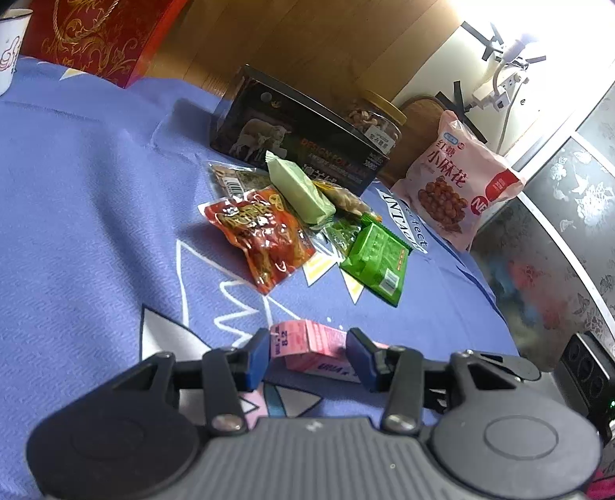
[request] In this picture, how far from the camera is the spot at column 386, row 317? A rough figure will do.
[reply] ~25 cm
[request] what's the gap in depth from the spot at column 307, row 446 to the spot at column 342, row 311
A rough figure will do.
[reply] ~17 cm
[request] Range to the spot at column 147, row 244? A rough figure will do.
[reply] ~15 cm
